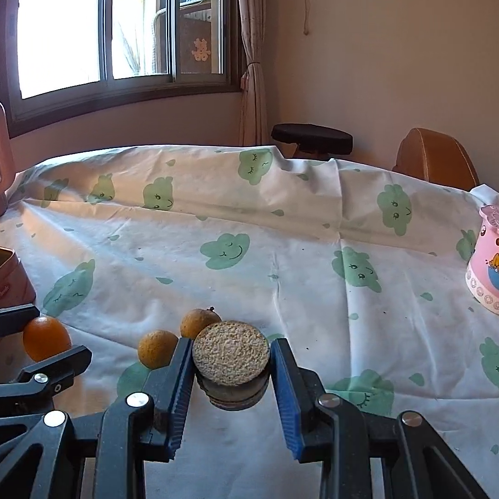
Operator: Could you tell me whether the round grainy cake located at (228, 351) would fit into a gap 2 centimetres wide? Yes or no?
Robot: no
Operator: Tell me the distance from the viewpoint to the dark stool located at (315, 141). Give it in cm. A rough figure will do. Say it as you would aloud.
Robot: one hundred sixty-eight centimetres
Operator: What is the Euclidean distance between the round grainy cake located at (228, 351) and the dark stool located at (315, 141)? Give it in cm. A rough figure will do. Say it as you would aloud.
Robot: one hundred ninety centimetres
